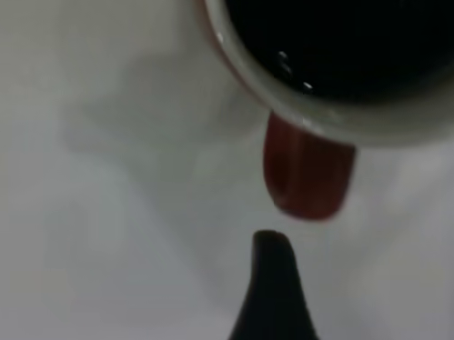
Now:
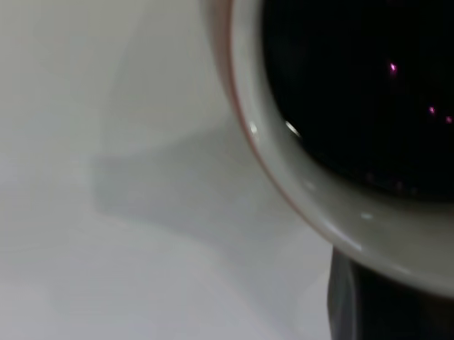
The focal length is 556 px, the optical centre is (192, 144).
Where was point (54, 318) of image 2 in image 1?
[115, 74]
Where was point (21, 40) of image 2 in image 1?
out of view
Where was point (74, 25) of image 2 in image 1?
out of view
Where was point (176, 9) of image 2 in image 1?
out of view
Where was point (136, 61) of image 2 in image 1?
out of view
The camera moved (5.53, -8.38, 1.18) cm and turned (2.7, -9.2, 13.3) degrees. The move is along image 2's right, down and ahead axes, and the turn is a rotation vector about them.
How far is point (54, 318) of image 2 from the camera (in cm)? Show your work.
Match in image 1: (115, 74)
Lens distortion: small
Corrected for the turn = (115, 74) rotated by (-2.7, 9.2, -13.3) degrees = (193, 110)
Disparity in y = 110 - 318 = -208 px
Pixels from centre = 110 - 144 = -34 px
Depth = (focal length × move down - pixels from centre × move ahead) / disparity = (556 × (-8.38) - (-34) × 1.18) / (-208) = (-4659.28 - (-40.12)) / (-208) = -4619.16 / (-208) = 22.2 cm
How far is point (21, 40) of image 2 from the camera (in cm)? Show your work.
Match in image 1: out of view, so can't triangulate
Depth ≈ 18.4 cm
